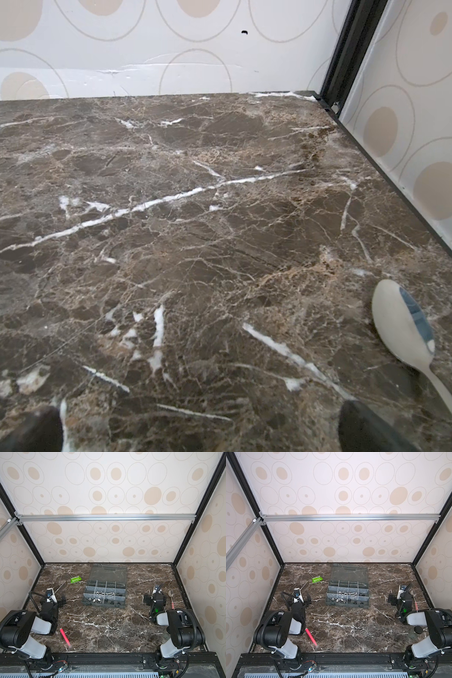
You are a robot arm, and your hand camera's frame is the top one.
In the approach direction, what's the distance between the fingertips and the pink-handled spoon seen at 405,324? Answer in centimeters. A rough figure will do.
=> 8 cm
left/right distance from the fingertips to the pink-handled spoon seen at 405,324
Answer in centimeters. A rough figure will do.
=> 13 cm right
